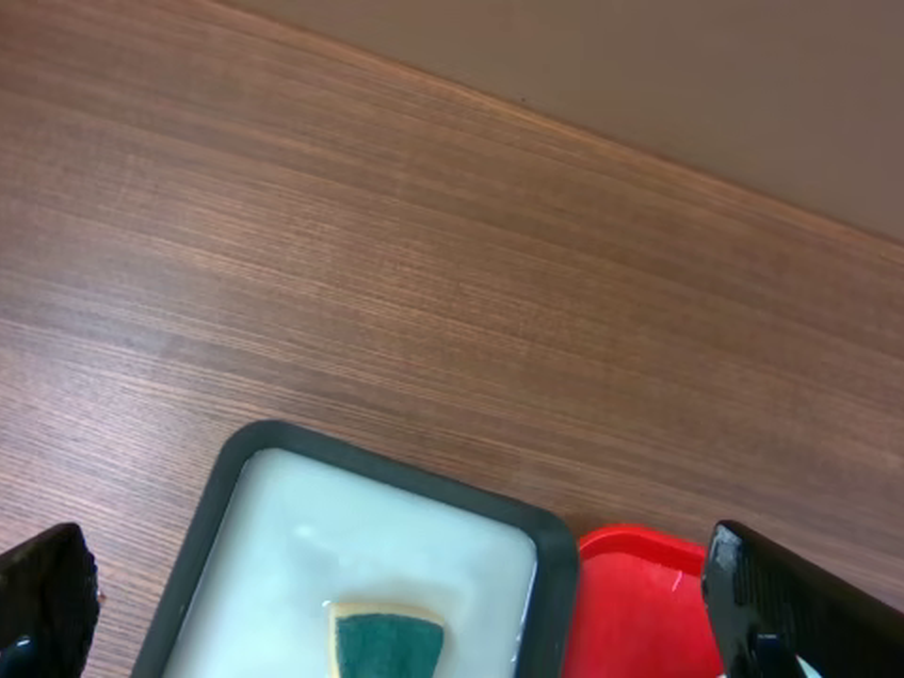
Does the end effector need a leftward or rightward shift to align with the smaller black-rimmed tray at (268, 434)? That's left.
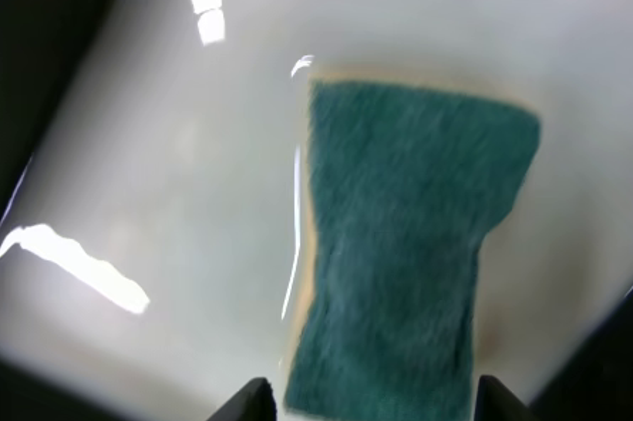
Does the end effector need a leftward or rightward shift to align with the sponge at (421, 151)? That's right.
